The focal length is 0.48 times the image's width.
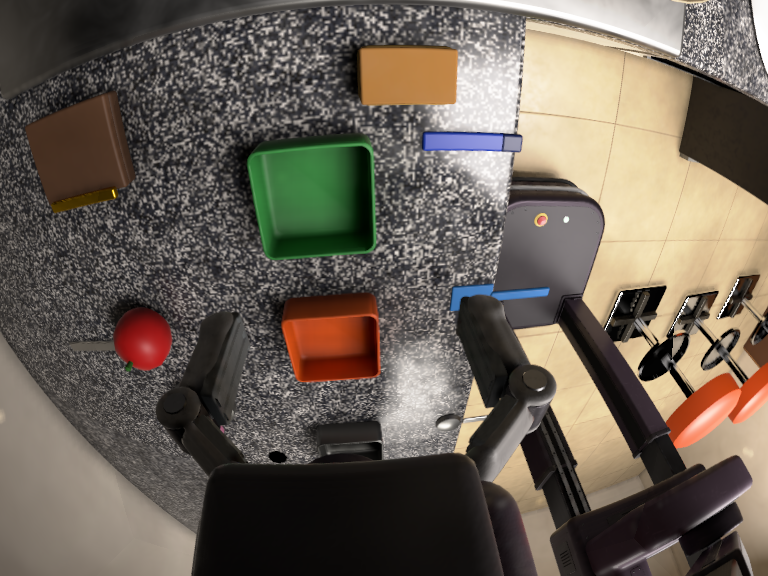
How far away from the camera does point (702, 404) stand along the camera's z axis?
1.10 m

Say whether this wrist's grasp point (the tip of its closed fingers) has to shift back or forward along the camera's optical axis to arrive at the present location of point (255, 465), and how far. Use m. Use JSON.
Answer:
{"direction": "back", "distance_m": 0.082}

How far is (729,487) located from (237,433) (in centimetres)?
90.8

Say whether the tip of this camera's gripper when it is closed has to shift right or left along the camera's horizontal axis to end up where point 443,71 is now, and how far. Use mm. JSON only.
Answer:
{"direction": "right", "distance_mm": 57}

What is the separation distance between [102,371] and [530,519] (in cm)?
494.9

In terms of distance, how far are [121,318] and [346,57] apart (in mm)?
361

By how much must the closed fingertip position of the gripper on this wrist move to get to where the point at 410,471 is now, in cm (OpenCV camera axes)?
(1.4, 0.9, -8.3)

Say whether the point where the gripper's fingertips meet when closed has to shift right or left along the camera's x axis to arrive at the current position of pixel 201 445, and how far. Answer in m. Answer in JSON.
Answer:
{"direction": "left", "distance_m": 0.031}

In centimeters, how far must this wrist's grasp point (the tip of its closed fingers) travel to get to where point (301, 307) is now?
26.8

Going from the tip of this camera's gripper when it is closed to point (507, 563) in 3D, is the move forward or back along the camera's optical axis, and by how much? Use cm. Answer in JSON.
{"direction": "back", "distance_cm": 7.7}

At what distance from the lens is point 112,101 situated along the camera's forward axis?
23.2cm

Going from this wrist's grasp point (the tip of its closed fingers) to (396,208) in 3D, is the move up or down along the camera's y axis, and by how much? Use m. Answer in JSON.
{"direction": "up", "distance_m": 0.086}

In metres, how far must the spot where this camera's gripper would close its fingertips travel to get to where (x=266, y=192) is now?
0.24

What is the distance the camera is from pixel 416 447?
619mm

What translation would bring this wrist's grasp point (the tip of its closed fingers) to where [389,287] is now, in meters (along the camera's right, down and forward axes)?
(0.017, -0.011, 0.281)

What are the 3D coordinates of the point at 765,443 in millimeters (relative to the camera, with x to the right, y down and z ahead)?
(3777, 1539, 2010)

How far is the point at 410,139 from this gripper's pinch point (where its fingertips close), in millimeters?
237

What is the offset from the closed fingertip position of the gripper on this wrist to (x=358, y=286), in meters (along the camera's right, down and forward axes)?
(-0.016, -0.012, 0.276)

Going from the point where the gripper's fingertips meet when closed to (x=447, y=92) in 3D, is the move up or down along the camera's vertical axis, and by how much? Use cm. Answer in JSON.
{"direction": "up", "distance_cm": 16.4}

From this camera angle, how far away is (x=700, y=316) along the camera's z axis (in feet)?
6.11
